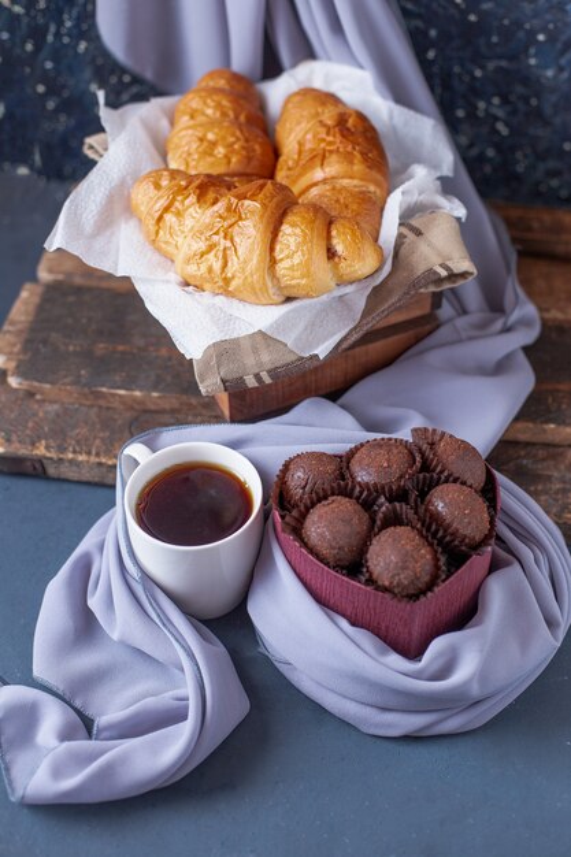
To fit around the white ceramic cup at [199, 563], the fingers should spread 0.07 meters.
